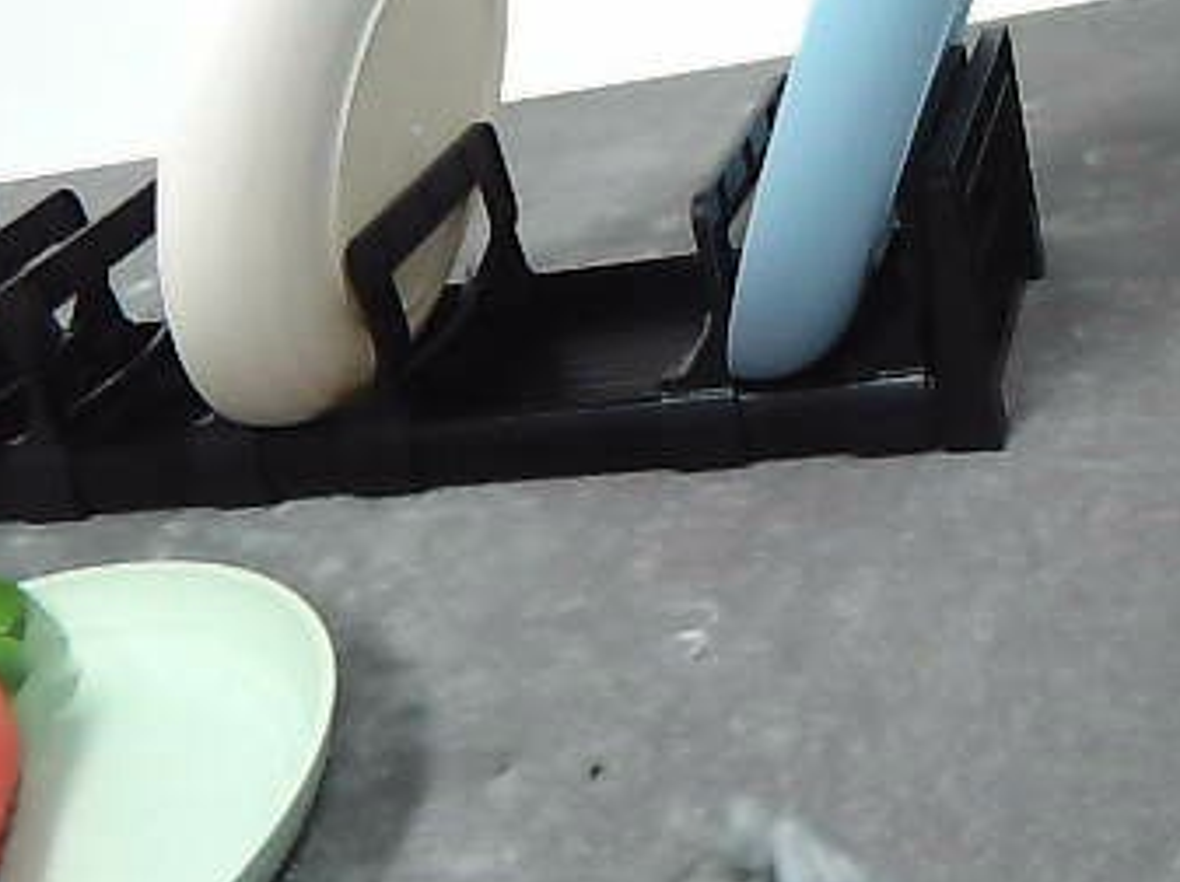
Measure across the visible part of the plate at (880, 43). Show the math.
True size ≈ 3.0 cm
Opposite edges: (810, 21), (937, 62)
Size in the image = √((937 - 810)² + (62 - 21)²) = 133 px
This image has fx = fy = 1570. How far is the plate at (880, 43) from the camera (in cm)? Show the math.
Distance = focal length × true size / size in the image = 1570 × 3.0 / 133 = 35.4 cm
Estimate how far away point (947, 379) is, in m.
0.418
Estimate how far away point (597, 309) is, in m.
0.537
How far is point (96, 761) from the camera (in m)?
0.393
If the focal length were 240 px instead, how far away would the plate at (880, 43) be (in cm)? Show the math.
Distance = focal length × true size / size in the image = 240 × 3.0 / 133 = 5.4 cm
